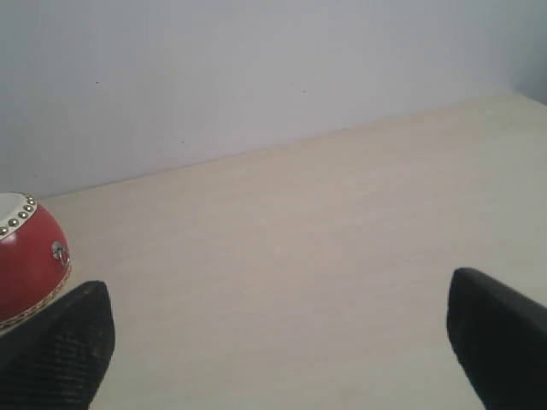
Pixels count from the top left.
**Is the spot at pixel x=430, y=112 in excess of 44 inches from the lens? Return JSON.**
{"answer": false}

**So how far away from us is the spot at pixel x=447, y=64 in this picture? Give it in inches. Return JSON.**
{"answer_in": 26.8}

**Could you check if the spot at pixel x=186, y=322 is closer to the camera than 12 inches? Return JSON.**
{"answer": false}

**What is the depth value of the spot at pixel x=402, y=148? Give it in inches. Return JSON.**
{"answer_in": 24.3}

